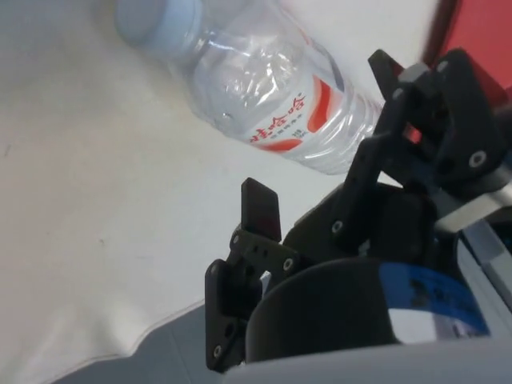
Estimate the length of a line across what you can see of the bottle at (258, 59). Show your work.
Physical span ≈ 6.5 cm
Edge pixels: (200, 117), (297, 22)
Span in pixels = √((297 − 200)² + (117 − 22)²) = 136 px
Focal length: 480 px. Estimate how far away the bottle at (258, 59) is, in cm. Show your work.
Distance = focal length × physical span / span in pixels = 480 × 6.5 / 136 = 22.9 cm
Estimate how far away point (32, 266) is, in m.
0.381
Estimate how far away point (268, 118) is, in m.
0.238
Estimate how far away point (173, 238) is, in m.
0.459
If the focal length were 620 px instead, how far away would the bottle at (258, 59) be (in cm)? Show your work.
Distance = focal length × physical span / span in pixels = 620 × 6.5 / 136 = 29.6 cm
